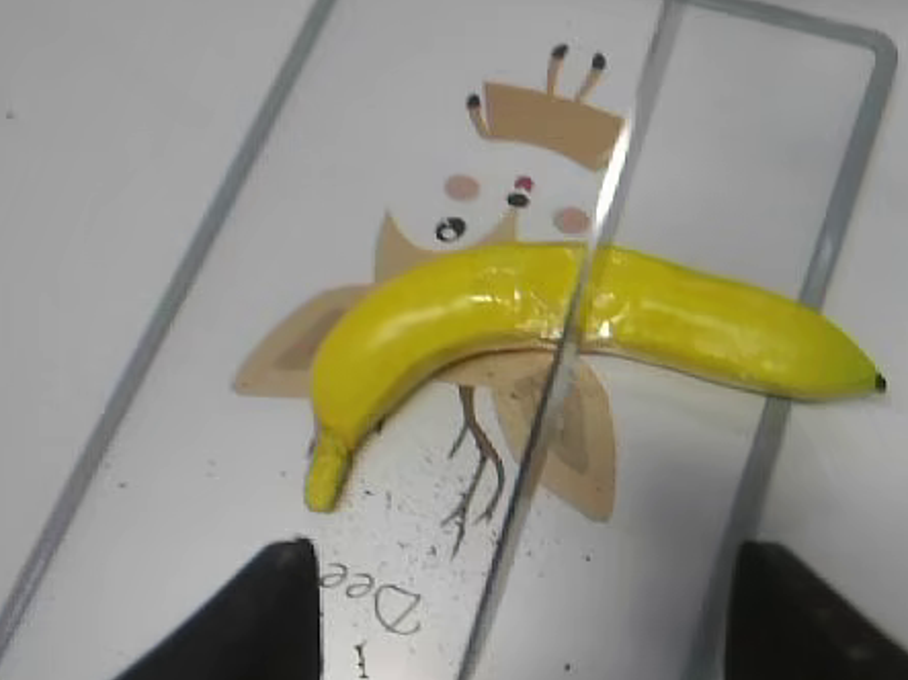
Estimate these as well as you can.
If the jaws kept going straight ahead, would they pass within 0.02 metres of the banana @ 458,312? Yes or no?
=> No.
